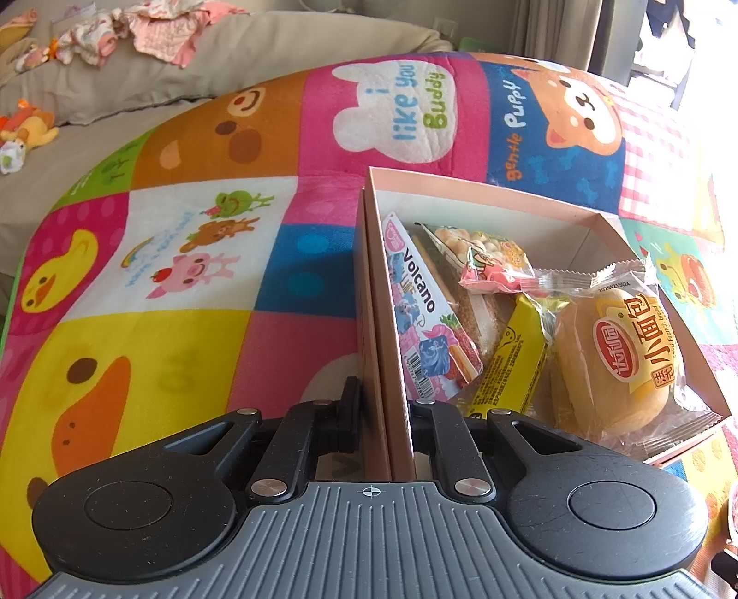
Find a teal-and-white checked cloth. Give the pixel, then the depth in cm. I can't tell, because I don't see any teal-and-white checked cloth.
Locate a beige sofa and estimate the distance from the camera (cm). (139, 92), 72.2 centimeters
Point to a wrapped bun, then give the depth in cm. (618, 364), 11.9 centimeters
camera to the yellow pack distance pls
[cm] Tell me briefly. 15.3 centimeters from the camera.
